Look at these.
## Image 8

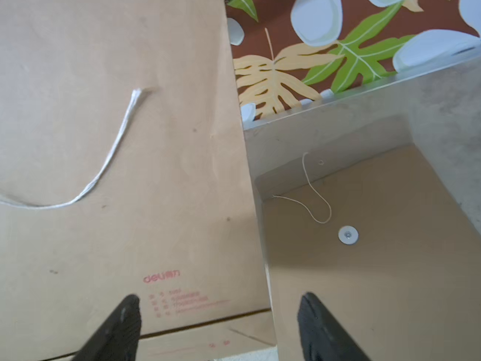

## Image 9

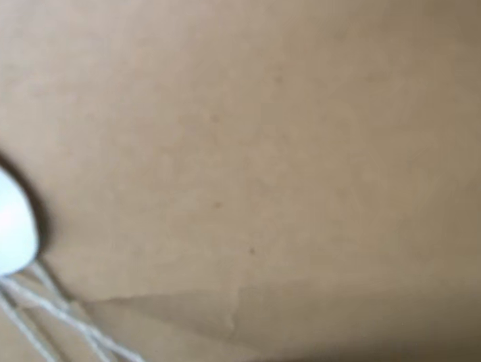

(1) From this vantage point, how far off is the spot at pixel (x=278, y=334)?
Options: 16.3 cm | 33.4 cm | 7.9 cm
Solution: 7.9 cm
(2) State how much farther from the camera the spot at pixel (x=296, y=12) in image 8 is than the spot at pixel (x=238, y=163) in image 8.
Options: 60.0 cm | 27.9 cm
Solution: 27.9 cm
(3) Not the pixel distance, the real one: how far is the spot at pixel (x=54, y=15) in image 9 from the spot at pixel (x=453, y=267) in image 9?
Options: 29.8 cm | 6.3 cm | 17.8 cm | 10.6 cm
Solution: 6.3 cm
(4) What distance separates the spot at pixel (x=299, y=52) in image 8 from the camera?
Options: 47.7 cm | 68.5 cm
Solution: 47.7 cm
